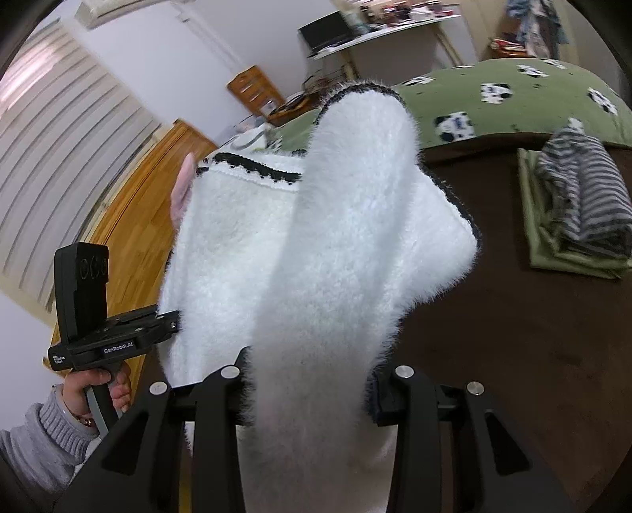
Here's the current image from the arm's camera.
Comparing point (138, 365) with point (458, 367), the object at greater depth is point (138, 365).
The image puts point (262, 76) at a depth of 161 cm.
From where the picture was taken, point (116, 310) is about 76 cm away.
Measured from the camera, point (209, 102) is 132 cm away.
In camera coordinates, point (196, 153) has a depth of 115 cm.
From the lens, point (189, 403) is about 6 cm away.
